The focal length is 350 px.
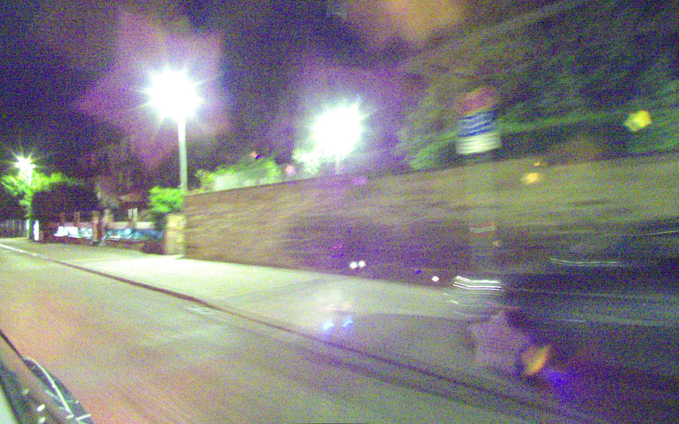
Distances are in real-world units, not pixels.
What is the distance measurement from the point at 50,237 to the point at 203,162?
12371mm

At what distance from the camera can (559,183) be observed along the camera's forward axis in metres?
6.29

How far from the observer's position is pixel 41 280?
8.58 meters

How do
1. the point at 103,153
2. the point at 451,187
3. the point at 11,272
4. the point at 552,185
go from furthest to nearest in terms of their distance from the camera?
1. the point at 103,153
2. the point at 11,272
3. the point at 451,187
4. the point at 552,185

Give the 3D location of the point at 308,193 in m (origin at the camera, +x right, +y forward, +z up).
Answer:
(-0.72, 9.76, 0.46)

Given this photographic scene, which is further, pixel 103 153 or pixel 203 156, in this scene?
pixel 103 153

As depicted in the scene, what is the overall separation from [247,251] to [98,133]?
1494 inches

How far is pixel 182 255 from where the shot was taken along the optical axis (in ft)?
42.5

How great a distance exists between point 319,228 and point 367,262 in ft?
5.50

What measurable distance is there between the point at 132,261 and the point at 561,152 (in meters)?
12.5

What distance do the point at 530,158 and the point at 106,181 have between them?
3845 centimetres

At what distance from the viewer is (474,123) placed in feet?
22.4

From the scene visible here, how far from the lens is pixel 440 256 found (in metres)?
7.44

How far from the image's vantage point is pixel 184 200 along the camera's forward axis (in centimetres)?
1287

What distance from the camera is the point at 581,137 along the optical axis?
7222 mm

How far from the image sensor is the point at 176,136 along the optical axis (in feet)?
81.2

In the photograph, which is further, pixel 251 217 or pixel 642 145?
pixel 251 217

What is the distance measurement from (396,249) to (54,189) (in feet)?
96.5

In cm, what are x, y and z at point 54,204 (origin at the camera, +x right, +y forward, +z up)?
(-2113, 2662, 45)

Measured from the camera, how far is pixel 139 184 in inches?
1088

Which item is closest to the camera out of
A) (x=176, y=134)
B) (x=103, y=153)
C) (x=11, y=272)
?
(x=11, y=272)

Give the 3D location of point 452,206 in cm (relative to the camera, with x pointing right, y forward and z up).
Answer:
(248, 741, 8)
